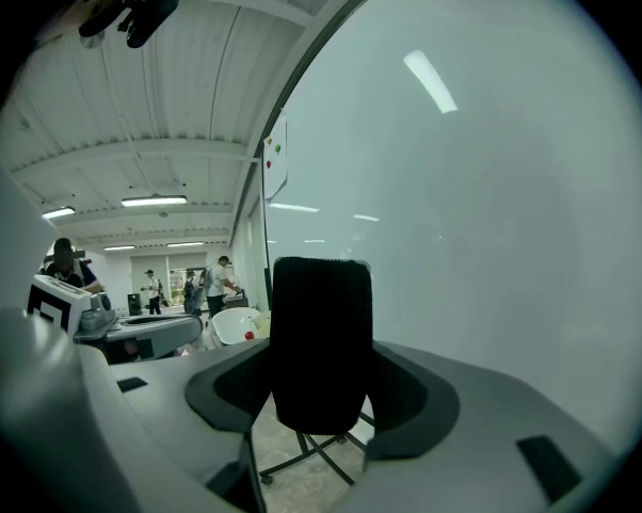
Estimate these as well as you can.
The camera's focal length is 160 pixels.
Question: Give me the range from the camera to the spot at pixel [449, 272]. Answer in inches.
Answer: 5.3in.

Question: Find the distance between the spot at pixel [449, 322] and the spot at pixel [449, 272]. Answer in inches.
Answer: 2.0in.

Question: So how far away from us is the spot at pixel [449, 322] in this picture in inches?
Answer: 5.2in.

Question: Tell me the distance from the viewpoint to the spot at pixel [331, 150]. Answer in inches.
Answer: 10.7in.

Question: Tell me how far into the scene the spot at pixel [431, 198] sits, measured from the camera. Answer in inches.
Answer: 5.7in.

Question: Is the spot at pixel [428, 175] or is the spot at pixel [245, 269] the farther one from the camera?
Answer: The spot at pixel [245, 269].

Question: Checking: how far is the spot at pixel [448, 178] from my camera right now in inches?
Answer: 5.0in.

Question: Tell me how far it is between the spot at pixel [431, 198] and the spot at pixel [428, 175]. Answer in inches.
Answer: 1.0in.

